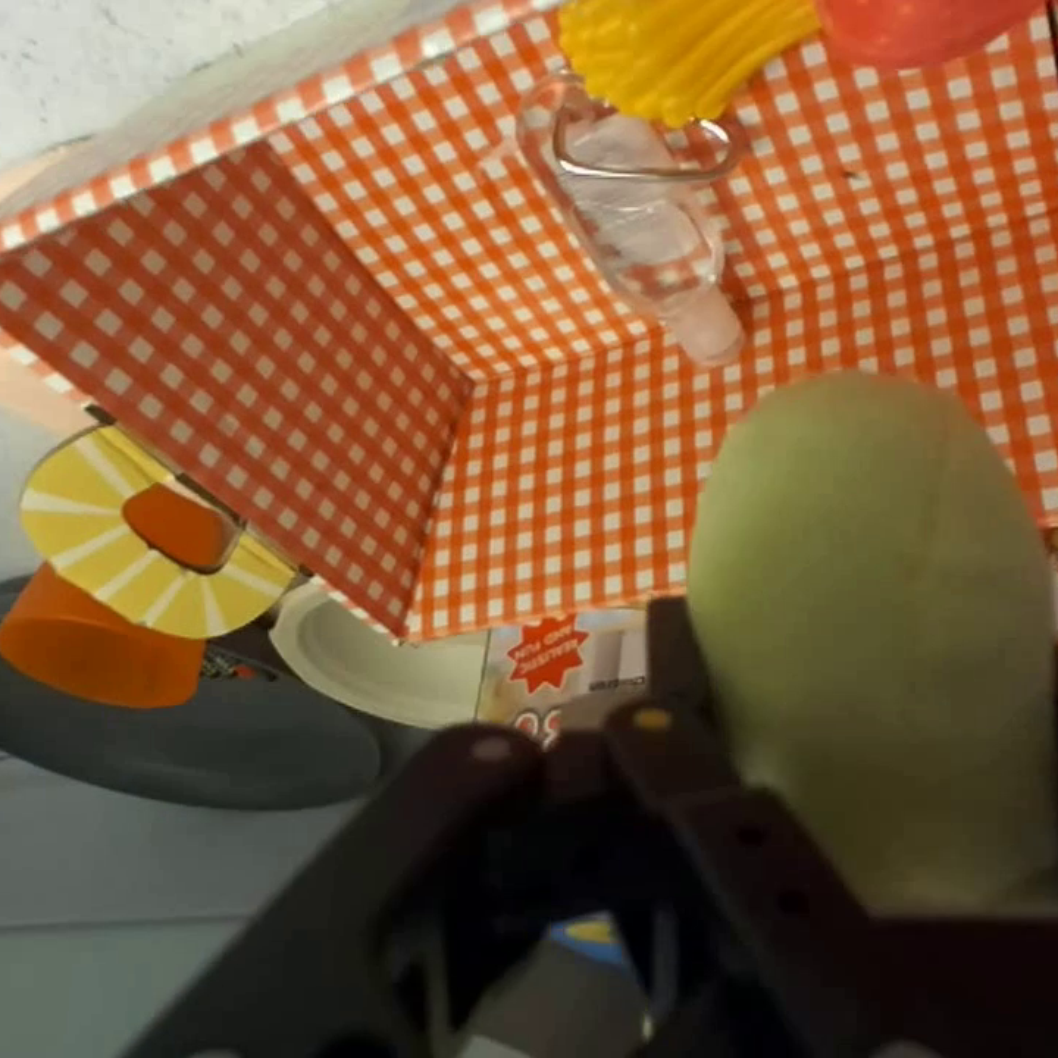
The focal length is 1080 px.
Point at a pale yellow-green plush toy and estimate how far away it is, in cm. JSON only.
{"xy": [866, 556], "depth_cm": 13.4}
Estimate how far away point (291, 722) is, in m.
0.627
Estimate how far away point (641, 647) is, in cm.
32.3
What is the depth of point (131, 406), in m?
0.287
